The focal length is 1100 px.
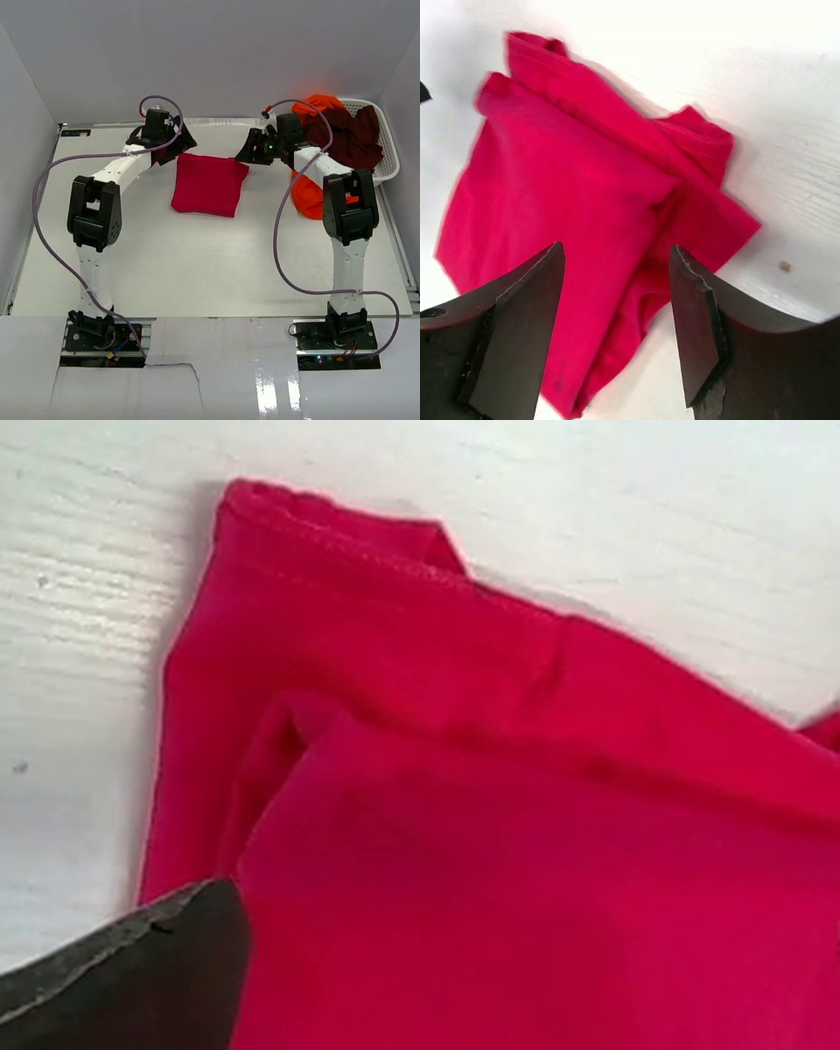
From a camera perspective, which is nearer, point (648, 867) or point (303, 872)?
point (303, 872)

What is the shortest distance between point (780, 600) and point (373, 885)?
0.448 feet

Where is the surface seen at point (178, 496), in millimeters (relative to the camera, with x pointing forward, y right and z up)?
(219, -45, 45)

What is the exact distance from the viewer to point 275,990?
0.698ft

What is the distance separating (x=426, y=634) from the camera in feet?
0.734

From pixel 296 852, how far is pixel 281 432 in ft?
0.273

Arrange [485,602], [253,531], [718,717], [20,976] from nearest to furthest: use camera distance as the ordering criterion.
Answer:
[20,976] → [253,531] → [485,602] → [718,717]

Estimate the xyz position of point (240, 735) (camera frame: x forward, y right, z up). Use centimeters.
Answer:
(21.6, -3.4, 0.0)

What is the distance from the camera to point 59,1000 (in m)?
0.106

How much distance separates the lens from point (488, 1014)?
228 mm

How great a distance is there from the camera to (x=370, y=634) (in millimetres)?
218

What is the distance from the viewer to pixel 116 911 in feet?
0.727

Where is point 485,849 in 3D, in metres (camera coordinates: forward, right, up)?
(0.224, 0.014, -0.023)

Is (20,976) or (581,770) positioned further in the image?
(581,770)

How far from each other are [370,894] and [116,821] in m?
0.050

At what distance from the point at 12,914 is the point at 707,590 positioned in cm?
17.2

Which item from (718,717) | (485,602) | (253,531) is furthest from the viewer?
(718,717)

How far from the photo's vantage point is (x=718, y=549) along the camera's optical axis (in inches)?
10.66

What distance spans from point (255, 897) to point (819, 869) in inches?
5.35

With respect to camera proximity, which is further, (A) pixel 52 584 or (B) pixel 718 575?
(B) pixel 718 575

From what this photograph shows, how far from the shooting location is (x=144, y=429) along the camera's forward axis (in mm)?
216

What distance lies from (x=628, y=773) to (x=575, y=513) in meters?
0.061

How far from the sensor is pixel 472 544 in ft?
0.800
